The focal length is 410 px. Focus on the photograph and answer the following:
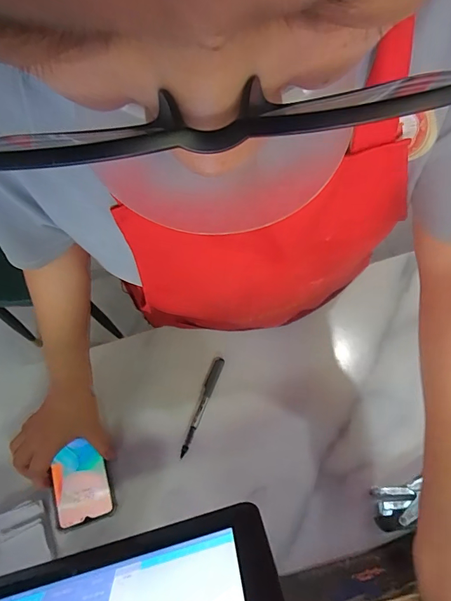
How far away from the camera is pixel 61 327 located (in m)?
0.493

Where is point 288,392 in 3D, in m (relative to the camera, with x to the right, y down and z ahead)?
(0.092, 0.134, 0.591)

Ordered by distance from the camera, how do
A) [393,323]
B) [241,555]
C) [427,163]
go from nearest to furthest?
[427,163]
[241,555]
[393,323]

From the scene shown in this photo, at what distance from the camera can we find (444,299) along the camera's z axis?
0.339 meters

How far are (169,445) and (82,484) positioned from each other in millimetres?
122

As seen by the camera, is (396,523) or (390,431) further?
(390,431)

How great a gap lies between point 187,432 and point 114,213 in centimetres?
37.1

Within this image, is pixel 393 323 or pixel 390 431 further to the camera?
pixel 393 323

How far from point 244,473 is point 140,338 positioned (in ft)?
0.809

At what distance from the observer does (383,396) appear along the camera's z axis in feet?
1.904

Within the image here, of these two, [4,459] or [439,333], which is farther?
[4,459]

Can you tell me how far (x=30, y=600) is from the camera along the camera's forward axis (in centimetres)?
35.9

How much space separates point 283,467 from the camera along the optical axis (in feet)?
1.832

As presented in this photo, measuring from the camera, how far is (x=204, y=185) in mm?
183

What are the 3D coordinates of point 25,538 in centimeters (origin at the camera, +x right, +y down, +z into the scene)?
(-25.6, 30.3, 51.7)

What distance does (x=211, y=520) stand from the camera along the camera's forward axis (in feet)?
1.303

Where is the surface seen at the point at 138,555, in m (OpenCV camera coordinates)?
(-0.082, 0.239, 0.380)

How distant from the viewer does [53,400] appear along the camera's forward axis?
51.0 cm

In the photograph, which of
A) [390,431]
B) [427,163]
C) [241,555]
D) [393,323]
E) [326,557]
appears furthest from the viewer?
[393,323]

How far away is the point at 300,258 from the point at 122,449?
0.375 m

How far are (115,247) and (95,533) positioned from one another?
39.0 centimetres

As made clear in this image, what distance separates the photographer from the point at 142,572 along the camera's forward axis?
360 mm

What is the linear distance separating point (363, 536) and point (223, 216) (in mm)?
499
